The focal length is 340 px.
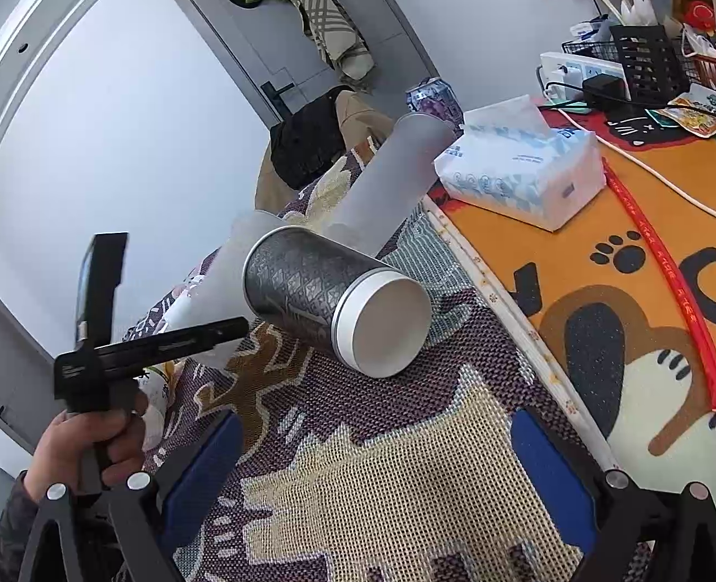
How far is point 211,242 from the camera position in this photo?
185.7 cm

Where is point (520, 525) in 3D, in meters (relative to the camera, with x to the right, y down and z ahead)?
(0.065, 0.095, 0.102)

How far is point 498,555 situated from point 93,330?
264 millimetres

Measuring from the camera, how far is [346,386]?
22.3 cm

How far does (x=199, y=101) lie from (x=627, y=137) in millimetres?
1825

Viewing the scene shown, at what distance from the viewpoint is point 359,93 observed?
1528mm

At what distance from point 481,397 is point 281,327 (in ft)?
0.495

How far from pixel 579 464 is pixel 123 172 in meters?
2.171

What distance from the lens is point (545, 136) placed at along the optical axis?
0.681ft

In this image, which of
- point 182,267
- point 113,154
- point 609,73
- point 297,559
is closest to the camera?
point 297,559

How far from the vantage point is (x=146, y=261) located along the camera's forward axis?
72.13 inches

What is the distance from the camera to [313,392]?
0.237 metres

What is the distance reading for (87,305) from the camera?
177 mm

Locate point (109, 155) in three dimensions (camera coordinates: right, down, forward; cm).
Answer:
(-144.7, -80.7, 145.4)

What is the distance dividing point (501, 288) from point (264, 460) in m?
0.202

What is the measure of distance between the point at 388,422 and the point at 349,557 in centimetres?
8.0

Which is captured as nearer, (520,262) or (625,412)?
(625,412)

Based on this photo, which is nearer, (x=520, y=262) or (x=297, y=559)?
(x=297, y=559)

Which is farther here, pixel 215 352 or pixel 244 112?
pixel 244 112

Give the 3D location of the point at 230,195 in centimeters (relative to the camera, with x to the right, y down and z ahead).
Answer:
(-70.9, -53.3, 173.7)

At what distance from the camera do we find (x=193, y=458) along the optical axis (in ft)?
0.259

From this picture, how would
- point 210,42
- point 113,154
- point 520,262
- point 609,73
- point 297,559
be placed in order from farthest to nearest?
point 113,154 > point 210,42 > point 609,73 > point 520,262 > point 297,559

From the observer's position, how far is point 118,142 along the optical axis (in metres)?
1.432
